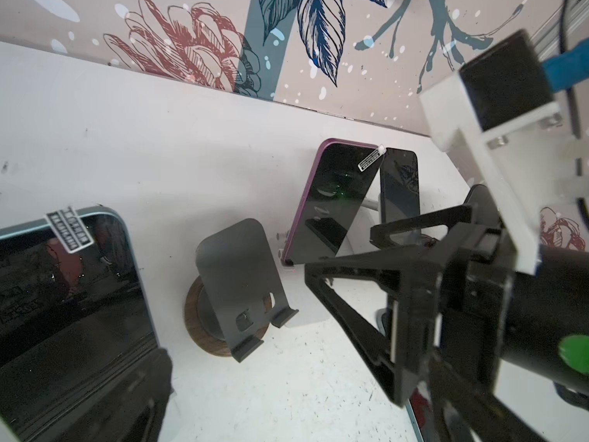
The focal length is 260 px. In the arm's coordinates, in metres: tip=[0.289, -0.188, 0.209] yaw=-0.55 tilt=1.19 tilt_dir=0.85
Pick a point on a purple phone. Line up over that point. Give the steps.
Purple phone: at (337, 185)
Going straight down, the gripper lands at: (208, 409)
Error right in the picture ≈ 0.070 m
Error up in the picture ≈ 0.159 m
Picture right, in the arm's axes = (cos(yaw), sin(yaw)) = (cos(-0.55), sin(-0.55)) = (0.853, -0.523)
Picture up, in the arm's axes = (-sin(yaw), cos(yaw)) = (0.523, 0.853)
Move = error right × picture right + error up × picture up = 0.070 × (0.853, -0.523) + 0.159 × (0.523, 0.853) = (0.143, 0.099) m
Goal = tip + move = (0.289, -0.188) + (0.143, 0.099) = (0.432, -0.089) m
Distance to move = √(0.143² + 0.099²) = 0.174 m
Already lined up (within 0.02 m)? 0.174 ≥ 0.02, so no
